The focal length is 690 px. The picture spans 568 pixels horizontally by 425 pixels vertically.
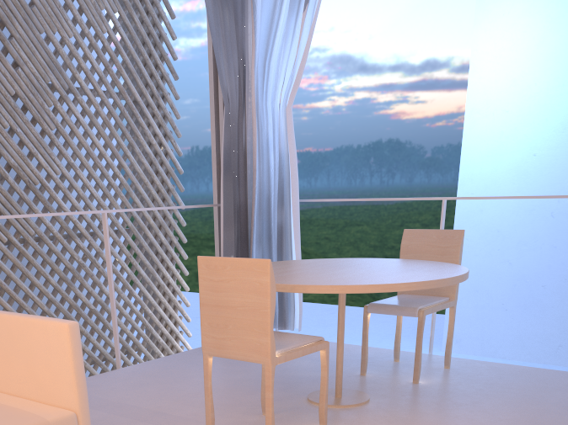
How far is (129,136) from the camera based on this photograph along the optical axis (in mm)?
4814

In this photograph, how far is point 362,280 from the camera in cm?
164

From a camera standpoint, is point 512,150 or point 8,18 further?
point 512,150

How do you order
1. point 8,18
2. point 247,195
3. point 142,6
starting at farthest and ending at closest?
point 142,6
point 8,18
point 247,195

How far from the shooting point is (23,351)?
3.89 ft

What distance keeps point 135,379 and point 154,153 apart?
319 centimetres

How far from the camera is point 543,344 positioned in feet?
26.9

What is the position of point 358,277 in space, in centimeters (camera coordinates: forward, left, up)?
(171, -17, -15)

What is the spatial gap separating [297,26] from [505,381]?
1288mm

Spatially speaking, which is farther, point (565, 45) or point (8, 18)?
point (565, 45)

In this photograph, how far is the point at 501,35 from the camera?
28.3 ft

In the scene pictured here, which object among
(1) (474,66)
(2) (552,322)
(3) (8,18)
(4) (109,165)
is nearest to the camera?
(3) (8,18)

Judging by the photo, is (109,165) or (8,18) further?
(109,165)

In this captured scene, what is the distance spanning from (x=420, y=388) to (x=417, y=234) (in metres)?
0.50

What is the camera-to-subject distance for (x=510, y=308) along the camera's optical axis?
8.43 metres

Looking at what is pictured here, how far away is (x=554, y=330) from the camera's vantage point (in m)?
8.14

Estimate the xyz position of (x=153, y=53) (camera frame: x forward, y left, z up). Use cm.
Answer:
(507, 83, 92)

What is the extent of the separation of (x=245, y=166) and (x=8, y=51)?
198 cm

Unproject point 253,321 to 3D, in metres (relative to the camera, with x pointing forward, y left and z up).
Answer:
(1.47, 0.06, -0.21)

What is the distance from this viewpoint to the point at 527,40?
847 centimetres

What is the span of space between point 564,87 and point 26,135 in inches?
232

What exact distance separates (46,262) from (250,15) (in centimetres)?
210

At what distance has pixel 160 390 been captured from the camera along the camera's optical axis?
6.55 feet
